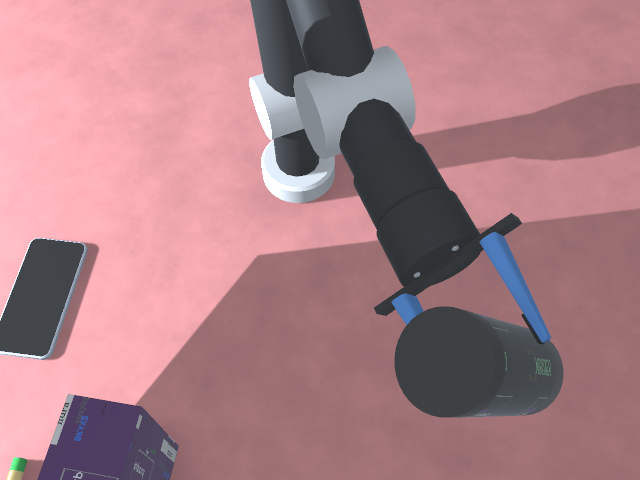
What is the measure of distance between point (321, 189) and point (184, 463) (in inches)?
14.38

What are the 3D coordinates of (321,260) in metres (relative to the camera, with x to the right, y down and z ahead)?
(0.002, 0.025, 0.831)

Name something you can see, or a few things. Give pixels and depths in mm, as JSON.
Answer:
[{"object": "phone", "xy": [40, 298], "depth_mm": 804}]

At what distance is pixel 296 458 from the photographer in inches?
28.23

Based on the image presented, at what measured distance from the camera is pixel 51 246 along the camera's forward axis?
2.750 feet

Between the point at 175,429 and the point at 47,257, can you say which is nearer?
the point at 175,429

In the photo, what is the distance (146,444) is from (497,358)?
379 mm

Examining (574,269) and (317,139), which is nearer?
(317,139)

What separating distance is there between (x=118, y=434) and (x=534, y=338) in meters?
0.355

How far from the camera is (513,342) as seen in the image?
0.389 meters

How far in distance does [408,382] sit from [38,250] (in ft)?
1.995

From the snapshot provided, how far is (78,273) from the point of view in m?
0.822

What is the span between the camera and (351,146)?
0.521 meters

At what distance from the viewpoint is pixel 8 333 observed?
0.783 meters

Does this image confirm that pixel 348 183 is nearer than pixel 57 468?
No

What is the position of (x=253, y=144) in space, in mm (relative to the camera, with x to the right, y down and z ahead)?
(-91, -131, 919)

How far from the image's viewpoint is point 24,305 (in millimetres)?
800

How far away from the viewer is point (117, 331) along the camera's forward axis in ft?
2.594
